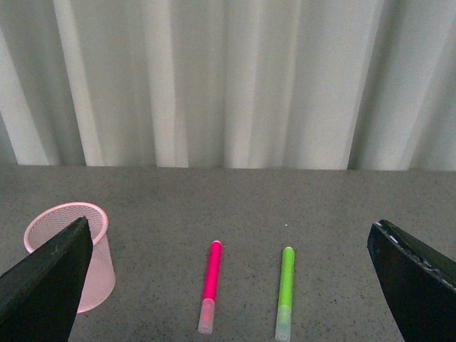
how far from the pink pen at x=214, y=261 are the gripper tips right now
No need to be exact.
About 14 in

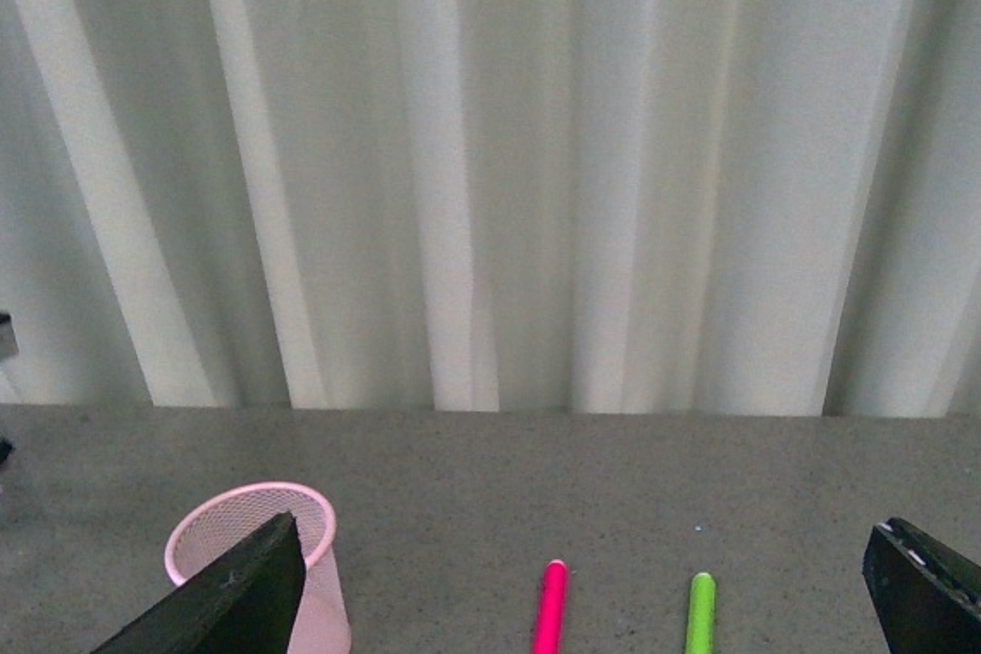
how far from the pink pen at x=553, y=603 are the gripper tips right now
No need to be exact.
About 14 in

